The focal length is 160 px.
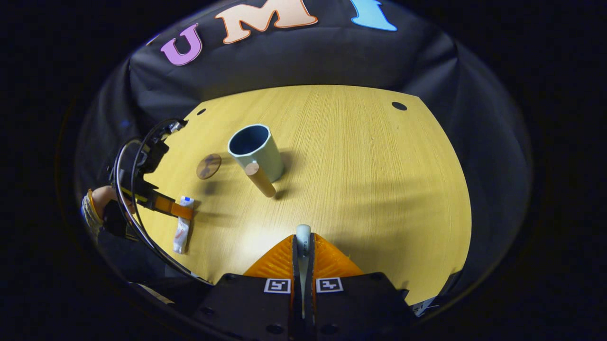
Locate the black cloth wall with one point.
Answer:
[304, 57]

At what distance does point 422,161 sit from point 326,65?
0.500m

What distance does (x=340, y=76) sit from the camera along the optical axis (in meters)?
0.464

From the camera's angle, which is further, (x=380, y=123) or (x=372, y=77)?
(x=372, y=77)

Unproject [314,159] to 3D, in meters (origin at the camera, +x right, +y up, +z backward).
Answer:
(0.022, 0.037, -0.321)

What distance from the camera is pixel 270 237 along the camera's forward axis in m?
0.244

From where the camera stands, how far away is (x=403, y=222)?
0.218 m

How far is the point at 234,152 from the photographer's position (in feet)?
0.810

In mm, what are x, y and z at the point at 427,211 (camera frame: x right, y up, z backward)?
(243, -81, -217)

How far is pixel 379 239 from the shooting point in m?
0.213

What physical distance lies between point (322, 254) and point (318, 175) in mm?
208

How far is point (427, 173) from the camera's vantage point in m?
0.256

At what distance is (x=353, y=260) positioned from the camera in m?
0.201

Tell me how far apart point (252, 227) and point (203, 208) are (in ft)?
0.479

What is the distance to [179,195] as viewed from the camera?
32.1 centimetres

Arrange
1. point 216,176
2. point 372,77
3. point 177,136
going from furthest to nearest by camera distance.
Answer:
point 177,136 > point 372,77 > point 216,176

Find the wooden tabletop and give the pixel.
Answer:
(370, 180)

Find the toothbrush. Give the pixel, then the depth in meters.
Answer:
(302,235), 0.135 meters

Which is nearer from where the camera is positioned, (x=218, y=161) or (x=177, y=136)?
(x=218, y=161)

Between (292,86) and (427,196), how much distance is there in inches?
24.98
